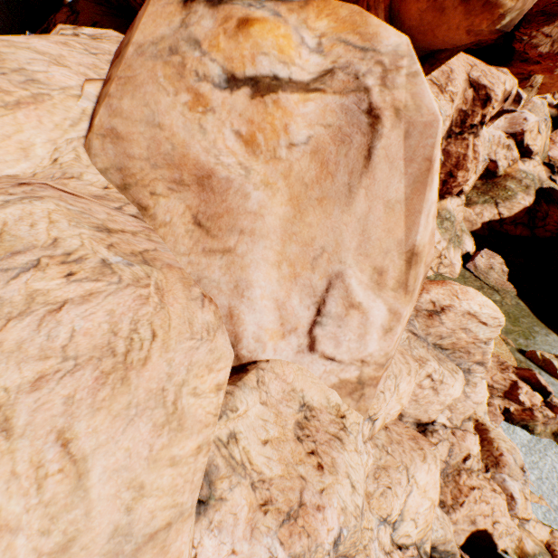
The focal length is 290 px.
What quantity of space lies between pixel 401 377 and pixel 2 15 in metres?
70.6

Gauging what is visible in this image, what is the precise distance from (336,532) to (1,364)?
329 cm

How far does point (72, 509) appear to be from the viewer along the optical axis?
1.80 metres

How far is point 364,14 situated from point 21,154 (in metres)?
5.34

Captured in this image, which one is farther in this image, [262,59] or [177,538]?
[262,59]

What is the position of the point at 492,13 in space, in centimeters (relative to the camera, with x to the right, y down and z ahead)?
(572, -713, 771)

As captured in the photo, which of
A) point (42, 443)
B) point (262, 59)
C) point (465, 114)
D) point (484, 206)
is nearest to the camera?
point (42, 443)

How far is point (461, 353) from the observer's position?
9422 millimetres

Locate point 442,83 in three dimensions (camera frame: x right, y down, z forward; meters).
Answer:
(7.78, -9.29, 13.69)

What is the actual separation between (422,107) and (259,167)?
2.10 meters

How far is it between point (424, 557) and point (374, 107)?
722cm

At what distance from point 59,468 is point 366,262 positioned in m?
3.49

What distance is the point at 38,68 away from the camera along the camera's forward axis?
5443mm

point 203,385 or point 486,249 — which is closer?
point 203,385

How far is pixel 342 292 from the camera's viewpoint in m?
3.82

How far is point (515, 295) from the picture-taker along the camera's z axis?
19580 mm

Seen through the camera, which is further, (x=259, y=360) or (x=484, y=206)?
(x=484, y=206)

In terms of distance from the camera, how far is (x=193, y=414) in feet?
7.85

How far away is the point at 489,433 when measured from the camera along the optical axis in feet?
34.0

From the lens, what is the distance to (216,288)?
401 centimetres

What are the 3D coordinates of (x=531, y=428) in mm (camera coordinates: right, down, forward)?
(10861, 6411, 12415)

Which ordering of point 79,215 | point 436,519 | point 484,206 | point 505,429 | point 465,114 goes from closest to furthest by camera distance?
point 79,215, point 436,519, point 505,429, point 465,114, point 484,206

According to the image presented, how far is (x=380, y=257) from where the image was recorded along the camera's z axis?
373 centimetres
